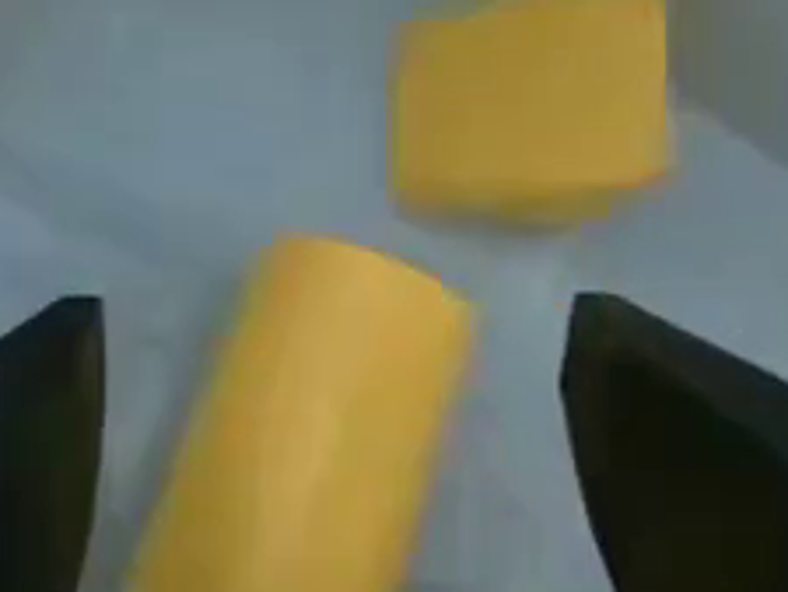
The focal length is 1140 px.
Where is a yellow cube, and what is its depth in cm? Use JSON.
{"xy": [530, 96], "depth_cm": 15.6}
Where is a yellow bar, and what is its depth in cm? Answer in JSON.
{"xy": [285, 443], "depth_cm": 11.9}
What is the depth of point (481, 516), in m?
0.154
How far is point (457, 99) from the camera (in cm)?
16.1
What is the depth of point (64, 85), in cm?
16.6
